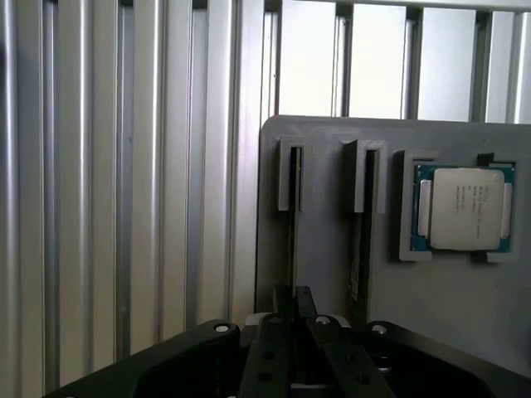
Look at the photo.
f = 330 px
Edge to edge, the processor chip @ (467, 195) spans 0.038 meters.
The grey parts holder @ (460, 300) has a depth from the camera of 0.182 meters.
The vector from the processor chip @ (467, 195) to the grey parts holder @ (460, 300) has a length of 0.062 meters.
